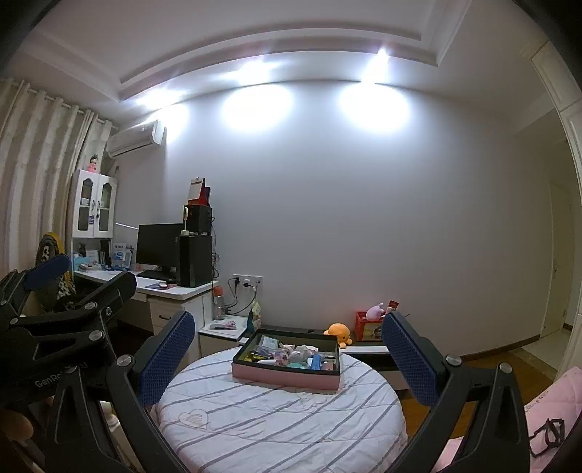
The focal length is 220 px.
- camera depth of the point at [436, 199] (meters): 1.49
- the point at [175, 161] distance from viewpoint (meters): 1.83
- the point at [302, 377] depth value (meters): 0.48
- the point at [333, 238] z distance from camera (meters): 1.62
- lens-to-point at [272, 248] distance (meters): 1.69
